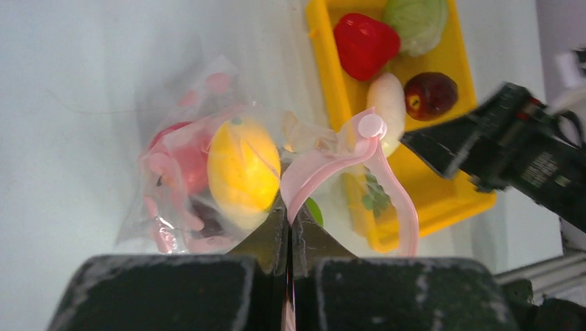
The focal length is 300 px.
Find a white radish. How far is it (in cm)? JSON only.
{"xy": [385, 98], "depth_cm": 41.4}
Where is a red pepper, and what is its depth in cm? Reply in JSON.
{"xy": [367, 39], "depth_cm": 39.6}
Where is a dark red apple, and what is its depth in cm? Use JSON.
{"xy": [430, 89], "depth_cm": 43.0}
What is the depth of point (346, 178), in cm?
43.1
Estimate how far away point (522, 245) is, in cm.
58.4
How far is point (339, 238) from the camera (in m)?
0.431
